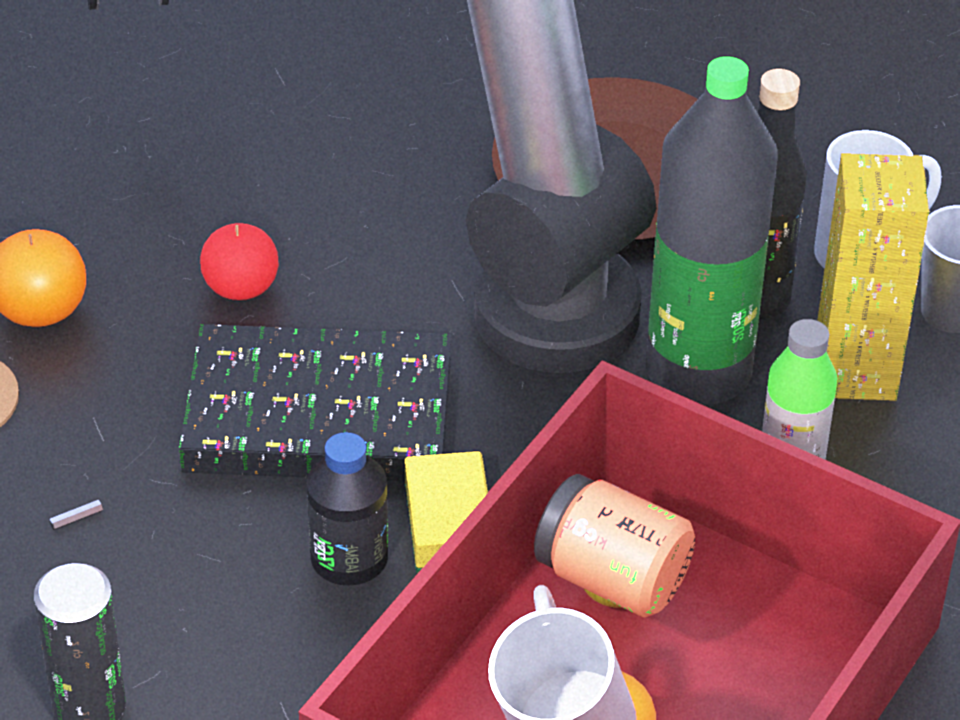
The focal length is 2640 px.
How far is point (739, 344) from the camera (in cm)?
210.9
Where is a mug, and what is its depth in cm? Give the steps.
Pixel: (558, 668)
Edge pixels: (492, 652), (613, 652)
Size in pixels = 613 - 492 = 121 px
Physical size: about 8.3 cm
Distance = focal length * physical size / size in pixels = 2640 * 8.3 / 121 = 181.1 cm
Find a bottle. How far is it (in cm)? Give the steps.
Pixel: (711, 242)
Edge pixels: (657, 224), (767, 236)
Size in pixels = sqrt((767 - 657)^2 + (236 - 224)^2) = 111 px
Physical size: about 8.5 cm
Distance = focal length * physical size / size in pixels = 2640 * 8.5 / 111 = 202.2 cm
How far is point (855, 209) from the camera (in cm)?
200.8
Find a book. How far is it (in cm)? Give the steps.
Pixel: (312, 397)
Edge pixels: (188, 398), (446, 408)
Size in pixels = sqrt((446 - 188)^2 + (408 - 398)^2) = 258 px
Physical size: about 20.6 cm
Distance = focal length * physical size / size in pixels = 2640 * 20.6 / 258 = 210.8 cm
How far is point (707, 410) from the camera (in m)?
1.973
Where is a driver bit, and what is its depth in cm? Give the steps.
Pixel: (76, 515)
Edge pixels: (51, 524), (101, 505)
Size in pixels = sqrt((101 - 51)^2 + (524 - 505)^2) = 53 px
Physical size: about 4.1 cm
Distance = focal length * physical size / size in pixels = 2640 * 4.1 / 53 = 204.2 cm
